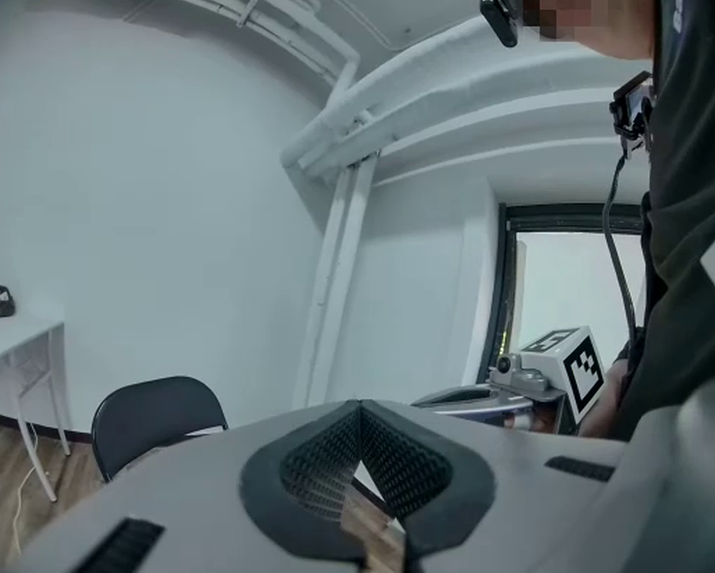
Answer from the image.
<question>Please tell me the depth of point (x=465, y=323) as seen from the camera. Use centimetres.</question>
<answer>Around 82.4 centimetres</answer>
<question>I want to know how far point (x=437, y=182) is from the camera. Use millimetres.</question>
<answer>Around 1064 millimetres</answer>
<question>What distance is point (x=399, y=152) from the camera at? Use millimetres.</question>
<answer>Around 1149 millimetres</answer>
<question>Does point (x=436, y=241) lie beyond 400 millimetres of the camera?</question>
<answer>Yes</answer>
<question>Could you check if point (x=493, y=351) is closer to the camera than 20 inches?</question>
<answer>No</answer>
